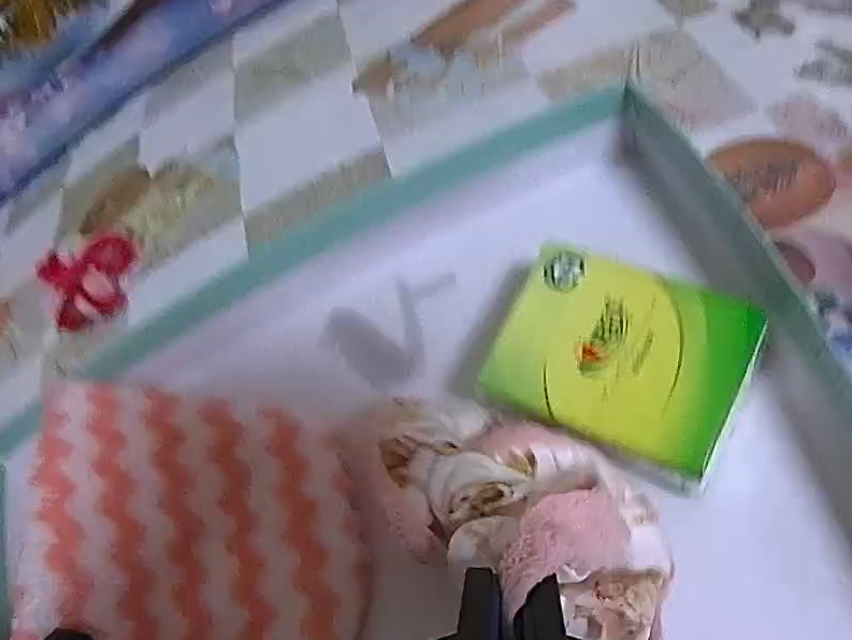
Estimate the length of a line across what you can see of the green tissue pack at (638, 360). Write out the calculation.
Physical size ~ 6.2 cm
Edge pixels: (509, 307), (735, 400)
Size in pixels = sqrt((735 - 509)**2 + (400 - 307)**2) = 244 px
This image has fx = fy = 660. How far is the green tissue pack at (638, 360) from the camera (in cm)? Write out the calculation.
Depth = focal length * physical size / size in pixels = 660 * 6.2 / 244 = 16.8 cm
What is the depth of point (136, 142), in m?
0.31
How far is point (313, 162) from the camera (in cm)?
25.5
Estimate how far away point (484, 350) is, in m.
0.20
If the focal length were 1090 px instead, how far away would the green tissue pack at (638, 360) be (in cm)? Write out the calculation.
Depth = focal length * physical size / size in pixels = 1090 * 6.2 / 244 = 27.7 cm
